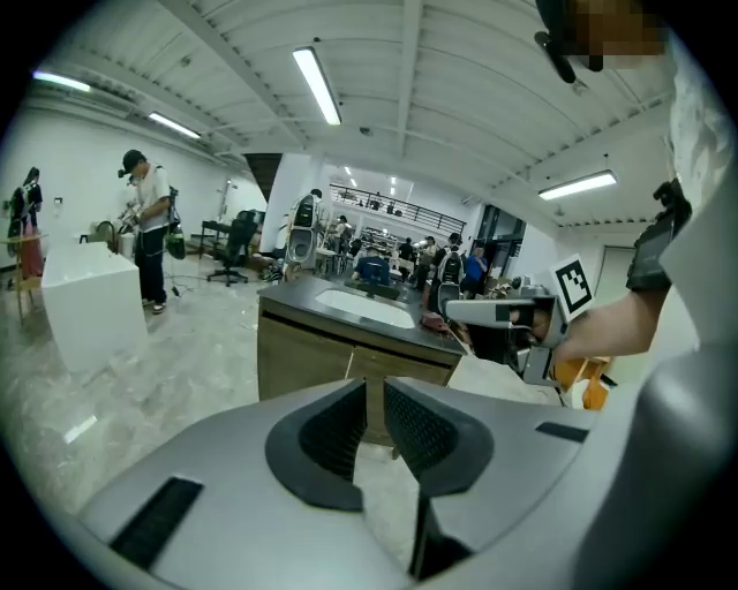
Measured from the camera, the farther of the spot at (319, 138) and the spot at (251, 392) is the spot at (319, 138).
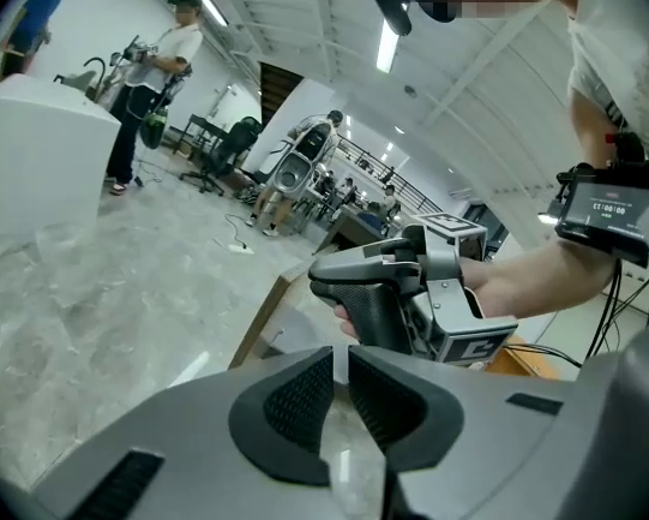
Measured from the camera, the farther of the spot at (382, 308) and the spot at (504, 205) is the spot at (504, 205).
